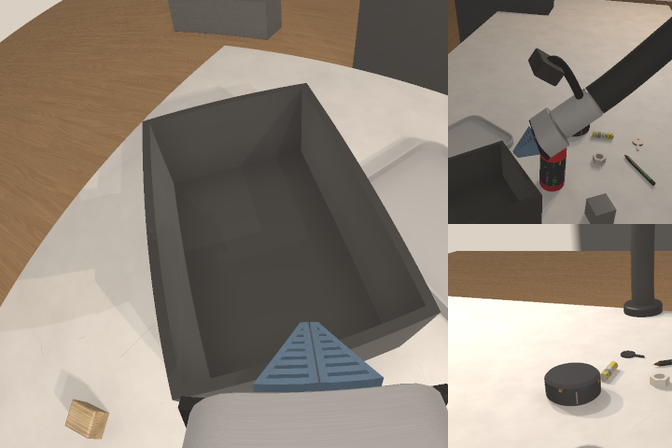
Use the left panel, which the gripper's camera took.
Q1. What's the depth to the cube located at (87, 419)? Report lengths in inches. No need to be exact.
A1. Maybe 9 inches.

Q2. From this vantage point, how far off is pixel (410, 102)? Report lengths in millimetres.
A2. Roughly 388 millimetres.

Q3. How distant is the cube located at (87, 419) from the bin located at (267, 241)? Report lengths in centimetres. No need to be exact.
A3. Approximately 22 centimetres.

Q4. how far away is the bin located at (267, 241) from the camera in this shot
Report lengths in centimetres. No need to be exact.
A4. 30 centimetres from the camera.

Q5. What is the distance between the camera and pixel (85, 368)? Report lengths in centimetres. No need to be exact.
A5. It's about 27 centimetres away.

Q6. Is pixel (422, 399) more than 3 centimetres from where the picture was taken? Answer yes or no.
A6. yes

